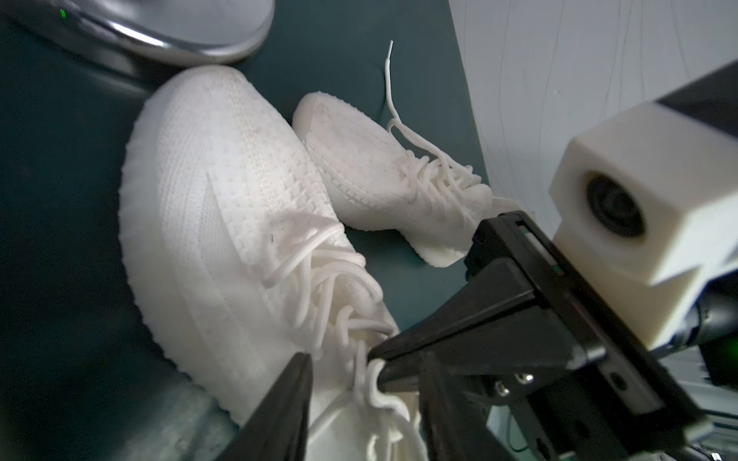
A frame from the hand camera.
the cream-white knit shoe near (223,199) in-plane gripper correction ... Left by 2.4 in, up by 1.9 in
the cream-white knit shoe depth along approach from the gripper tips ... 1.6 in
